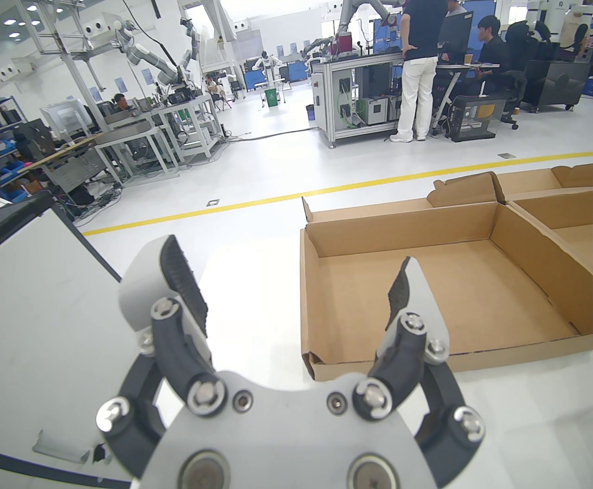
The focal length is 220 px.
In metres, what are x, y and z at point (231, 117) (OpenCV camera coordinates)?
(-1.296, -2.937, 4.930)

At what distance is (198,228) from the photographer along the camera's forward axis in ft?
6.55

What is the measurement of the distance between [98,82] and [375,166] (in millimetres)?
4591

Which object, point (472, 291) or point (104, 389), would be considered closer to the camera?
point (472, 291)

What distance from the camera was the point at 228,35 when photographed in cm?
508.1

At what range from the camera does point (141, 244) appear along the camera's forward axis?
6.446 feet

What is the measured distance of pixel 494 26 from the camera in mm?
2051

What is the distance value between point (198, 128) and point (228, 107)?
3.14 meters

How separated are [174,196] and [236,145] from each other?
1.60 meters

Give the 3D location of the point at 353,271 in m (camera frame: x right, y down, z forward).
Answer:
(0.105, 0.039, 0.359)

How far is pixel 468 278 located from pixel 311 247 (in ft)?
0.77

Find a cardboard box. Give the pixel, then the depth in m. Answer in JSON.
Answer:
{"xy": [476, 290], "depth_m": 0.291}

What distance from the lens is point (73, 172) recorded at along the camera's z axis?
2840 millimetres

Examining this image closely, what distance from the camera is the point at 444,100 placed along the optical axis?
8.013 feet

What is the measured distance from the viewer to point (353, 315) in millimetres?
297

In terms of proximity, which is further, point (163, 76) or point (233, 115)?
point (233, 115)

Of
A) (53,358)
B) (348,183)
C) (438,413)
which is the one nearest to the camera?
(438,413)

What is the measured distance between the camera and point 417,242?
0.37m
